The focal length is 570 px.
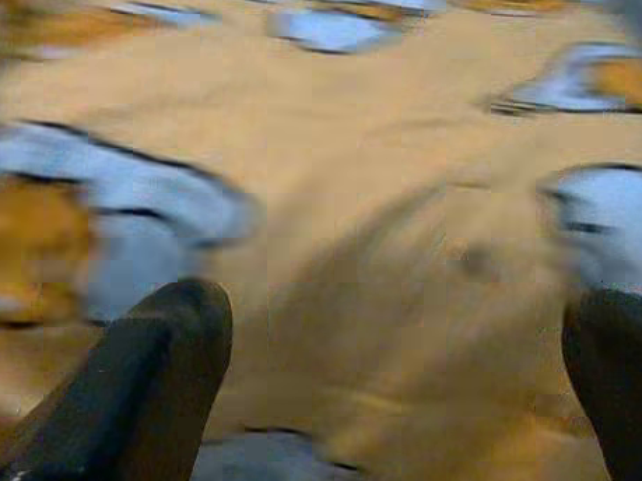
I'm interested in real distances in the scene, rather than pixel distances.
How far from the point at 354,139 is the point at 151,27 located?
24.8 centimetres

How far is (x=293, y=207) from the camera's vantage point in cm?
36.3

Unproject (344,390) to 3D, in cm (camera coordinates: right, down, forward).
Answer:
(1.6, 10.4, 39.3)

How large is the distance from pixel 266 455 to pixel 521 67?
0.379 meters

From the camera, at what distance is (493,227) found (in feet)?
1.170

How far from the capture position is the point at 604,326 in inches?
3.43

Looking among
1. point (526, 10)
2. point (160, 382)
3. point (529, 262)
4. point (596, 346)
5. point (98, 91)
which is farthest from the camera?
point (526, 10)

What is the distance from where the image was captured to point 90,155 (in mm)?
383

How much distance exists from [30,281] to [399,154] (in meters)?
0.251

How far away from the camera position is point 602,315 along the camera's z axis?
8.9 cm

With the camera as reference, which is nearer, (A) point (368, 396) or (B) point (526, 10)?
(A) point (368, 396)

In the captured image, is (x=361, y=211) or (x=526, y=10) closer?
(x=361, y=211)

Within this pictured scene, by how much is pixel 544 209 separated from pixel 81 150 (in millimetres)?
301

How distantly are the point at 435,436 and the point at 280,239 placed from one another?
18.4cm

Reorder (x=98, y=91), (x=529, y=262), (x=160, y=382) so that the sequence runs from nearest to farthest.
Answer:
(x=160, y=382)
(x=529, y=262)
(x=98, y=91)

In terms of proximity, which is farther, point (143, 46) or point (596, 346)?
point (143, 46)

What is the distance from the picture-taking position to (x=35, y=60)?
456 millimetres

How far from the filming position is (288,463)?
0.438m

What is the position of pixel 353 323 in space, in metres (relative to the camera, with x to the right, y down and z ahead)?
(0.021, 0.054, 0.371)

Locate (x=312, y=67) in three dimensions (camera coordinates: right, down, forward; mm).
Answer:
(-6, -138, 465)

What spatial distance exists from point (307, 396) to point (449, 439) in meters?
0.109

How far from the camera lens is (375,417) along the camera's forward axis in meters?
0.398

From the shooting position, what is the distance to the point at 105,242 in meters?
0.370
